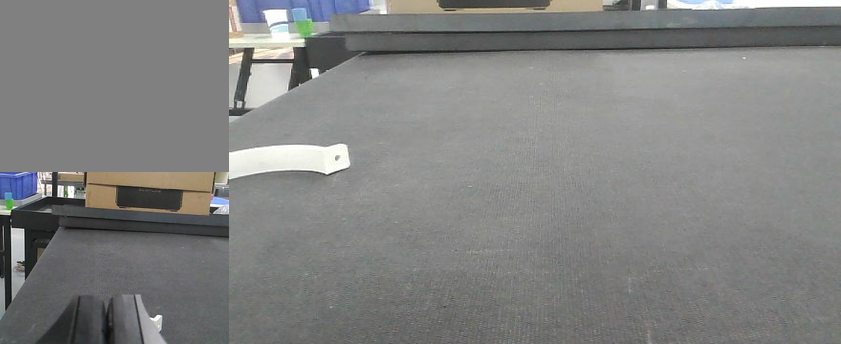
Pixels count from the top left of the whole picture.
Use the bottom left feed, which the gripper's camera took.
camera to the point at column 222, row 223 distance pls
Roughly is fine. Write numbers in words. one hundred one centimetres
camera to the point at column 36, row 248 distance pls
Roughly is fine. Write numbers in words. one hundred forty-eight centimetres
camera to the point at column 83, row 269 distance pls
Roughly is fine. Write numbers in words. sixty-one centimetres
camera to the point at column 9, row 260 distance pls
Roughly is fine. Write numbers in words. one hundred forty-seven centimetres
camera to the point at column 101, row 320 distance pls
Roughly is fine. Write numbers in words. nine centimetres
